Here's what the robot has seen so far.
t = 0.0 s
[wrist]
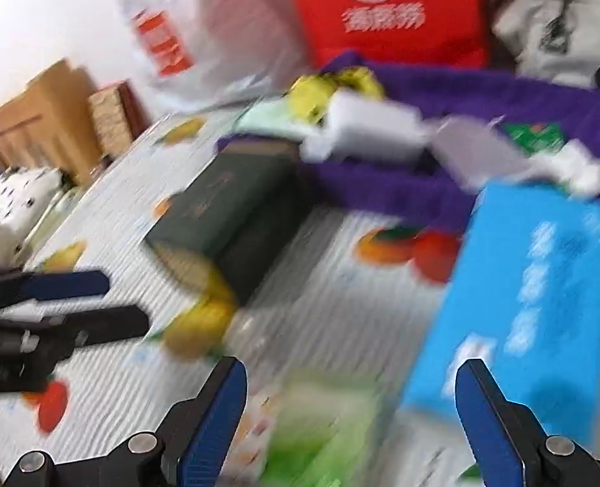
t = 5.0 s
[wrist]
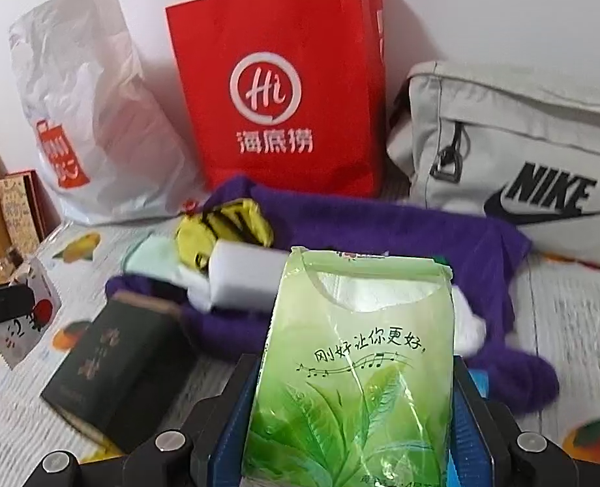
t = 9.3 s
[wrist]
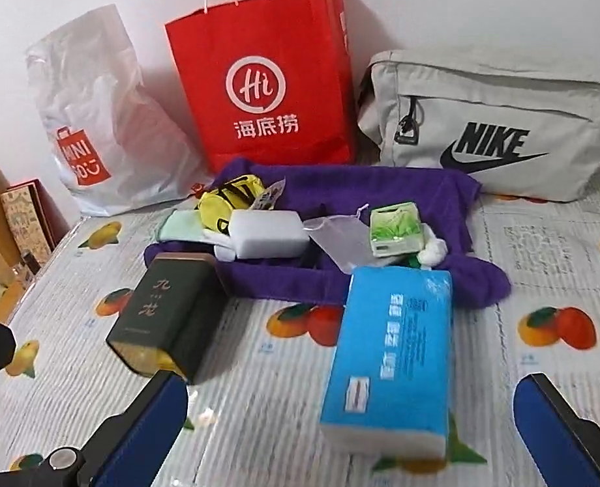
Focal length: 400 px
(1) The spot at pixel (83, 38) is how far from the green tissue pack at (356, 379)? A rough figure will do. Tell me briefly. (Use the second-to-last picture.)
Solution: 18 inches or so.
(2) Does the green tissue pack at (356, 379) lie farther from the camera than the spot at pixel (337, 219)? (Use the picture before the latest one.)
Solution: No
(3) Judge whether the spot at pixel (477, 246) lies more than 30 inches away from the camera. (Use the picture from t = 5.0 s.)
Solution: No
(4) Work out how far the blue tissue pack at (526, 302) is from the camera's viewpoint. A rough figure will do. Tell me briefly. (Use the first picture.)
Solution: Maybe 6 inches.
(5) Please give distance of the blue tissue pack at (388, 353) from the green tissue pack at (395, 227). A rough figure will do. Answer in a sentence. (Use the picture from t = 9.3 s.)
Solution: The distance is about 7 inches.
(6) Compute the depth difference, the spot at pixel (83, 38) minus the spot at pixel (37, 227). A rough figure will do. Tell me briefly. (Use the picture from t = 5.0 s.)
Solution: Something like -18 inches.
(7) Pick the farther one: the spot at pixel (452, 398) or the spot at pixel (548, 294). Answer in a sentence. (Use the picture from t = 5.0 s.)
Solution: The spot at pixel (548, 294) lies farther out.
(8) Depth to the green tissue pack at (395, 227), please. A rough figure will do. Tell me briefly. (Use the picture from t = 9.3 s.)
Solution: Looks like 16 inches.
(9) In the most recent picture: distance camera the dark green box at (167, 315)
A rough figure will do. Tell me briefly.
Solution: Estimated at 14 inches.
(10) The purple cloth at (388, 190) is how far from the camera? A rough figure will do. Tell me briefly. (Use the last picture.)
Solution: Looks like 20 inches.
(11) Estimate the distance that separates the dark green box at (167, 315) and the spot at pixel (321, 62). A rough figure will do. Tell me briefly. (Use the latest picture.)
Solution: Best guess: 14 inches.
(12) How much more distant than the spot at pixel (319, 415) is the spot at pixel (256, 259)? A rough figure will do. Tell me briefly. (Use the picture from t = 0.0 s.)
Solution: By about 4 inches.
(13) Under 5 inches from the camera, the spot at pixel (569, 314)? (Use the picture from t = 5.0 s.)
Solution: No
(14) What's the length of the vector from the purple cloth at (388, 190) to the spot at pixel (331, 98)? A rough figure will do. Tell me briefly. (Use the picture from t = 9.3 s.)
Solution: 6 inches
